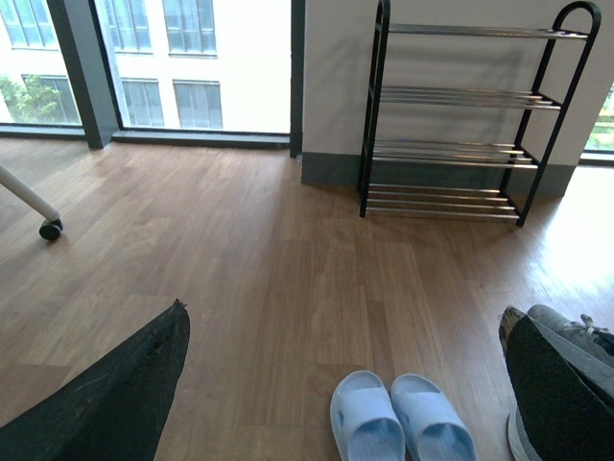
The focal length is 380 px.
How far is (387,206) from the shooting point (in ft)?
3.80

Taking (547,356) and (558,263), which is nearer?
(547,356)

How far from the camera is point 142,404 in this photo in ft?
0.26

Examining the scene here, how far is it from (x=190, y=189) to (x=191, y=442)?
871 mm

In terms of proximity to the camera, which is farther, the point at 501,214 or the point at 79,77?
the point at 79,77

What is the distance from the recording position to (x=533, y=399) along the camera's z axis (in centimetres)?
8.5

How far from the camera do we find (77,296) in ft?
2.73

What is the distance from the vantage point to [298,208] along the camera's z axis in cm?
115.9

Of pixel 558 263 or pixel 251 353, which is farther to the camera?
pixel 558 263

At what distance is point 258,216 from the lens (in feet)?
3.68

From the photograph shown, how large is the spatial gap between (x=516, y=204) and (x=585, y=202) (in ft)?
0.69

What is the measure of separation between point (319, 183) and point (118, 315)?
2.462ft

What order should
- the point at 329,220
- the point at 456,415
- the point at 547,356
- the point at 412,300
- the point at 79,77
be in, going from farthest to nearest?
the point at 79,77, the point at 329,220, the point at 412,300, the point at 456,415, the point at 547,356

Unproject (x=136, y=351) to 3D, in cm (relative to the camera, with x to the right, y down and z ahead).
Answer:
(-3.5, 2.3, 7.7)

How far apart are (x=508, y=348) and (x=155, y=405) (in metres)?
0.08

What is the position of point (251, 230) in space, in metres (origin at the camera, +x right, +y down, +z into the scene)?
(-0.152, -0.019, 1.061)

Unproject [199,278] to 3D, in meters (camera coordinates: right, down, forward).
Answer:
(-0.249, 0.095, 0.884)

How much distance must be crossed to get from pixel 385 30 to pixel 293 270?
1.885ft

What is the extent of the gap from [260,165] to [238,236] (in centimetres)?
48.2

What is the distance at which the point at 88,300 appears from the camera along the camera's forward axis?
0.82 metres

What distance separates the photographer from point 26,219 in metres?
1.12

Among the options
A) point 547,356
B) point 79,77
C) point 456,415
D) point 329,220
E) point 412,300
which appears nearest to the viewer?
point 547,356

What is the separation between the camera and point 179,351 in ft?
0.30
